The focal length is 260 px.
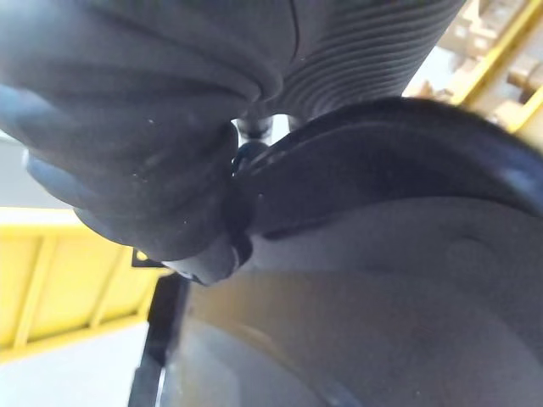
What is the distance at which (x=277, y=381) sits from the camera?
0.09 m

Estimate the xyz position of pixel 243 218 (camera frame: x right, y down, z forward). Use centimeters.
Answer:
(-0.7, 0.2, 8.8)

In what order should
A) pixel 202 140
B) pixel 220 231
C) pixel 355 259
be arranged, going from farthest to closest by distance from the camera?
pixel 355 259, pixel 220 231, pixel 202 140

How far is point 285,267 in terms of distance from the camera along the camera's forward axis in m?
0.12

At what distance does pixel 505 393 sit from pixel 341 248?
96mm

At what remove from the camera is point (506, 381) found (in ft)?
0.36

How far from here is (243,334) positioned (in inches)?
5.14

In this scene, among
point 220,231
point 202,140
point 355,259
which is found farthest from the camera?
point 355,259

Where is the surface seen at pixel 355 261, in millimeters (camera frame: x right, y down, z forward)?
(41, 21, 115)

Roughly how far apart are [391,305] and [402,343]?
0.077ft

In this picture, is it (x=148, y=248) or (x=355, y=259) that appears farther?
(x=355, y=259)

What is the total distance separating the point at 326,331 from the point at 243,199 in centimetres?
6.7

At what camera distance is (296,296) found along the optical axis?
12.0 cm

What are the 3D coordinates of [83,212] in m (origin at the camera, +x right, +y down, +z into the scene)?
(-0.045, 0.000, 0.063)

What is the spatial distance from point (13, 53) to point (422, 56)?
9.9 cm

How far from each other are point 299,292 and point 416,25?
104mm

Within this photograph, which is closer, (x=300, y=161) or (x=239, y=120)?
(x=300, y=161)

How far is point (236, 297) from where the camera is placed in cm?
13.2

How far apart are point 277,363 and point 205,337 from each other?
61mm

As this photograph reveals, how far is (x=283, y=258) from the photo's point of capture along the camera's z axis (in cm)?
11.4

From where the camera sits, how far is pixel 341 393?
7.1cm

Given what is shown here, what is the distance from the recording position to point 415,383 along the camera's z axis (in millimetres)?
124

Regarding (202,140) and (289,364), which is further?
(289,364)
